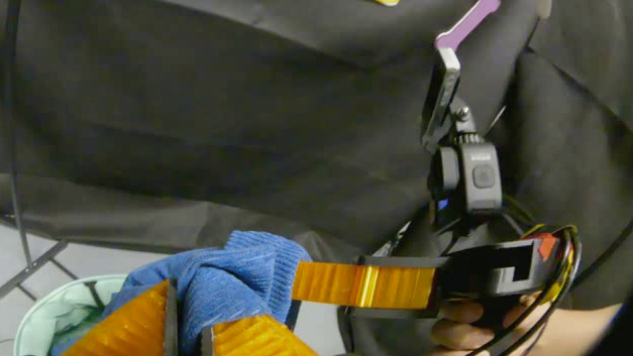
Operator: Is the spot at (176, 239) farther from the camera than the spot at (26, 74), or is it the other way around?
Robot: The spot at (176, 239).
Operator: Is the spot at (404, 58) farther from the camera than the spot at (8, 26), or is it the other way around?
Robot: The spot at (404, 58).
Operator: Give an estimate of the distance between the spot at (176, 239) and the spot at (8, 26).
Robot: 79.8 centimeters.
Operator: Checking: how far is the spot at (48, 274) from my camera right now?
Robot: 66.5 centimeters.
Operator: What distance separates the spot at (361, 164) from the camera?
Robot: 86.2 centimeters.
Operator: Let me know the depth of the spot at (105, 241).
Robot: 80.5 centimeters.
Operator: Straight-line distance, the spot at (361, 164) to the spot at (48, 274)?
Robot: 96.6 centimeters.
